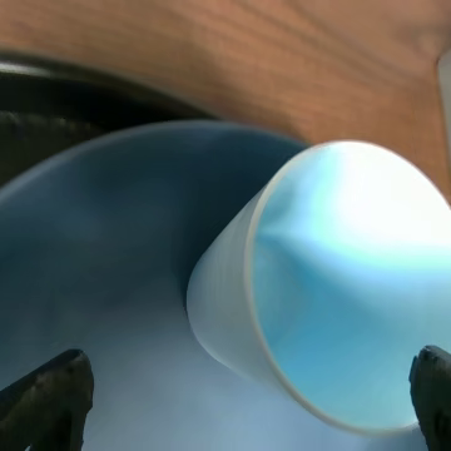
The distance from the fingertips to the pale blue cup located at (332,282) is 80 mm.
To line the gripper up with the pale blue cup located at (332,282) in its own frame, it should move 33 mm to the right and 22 mm down.
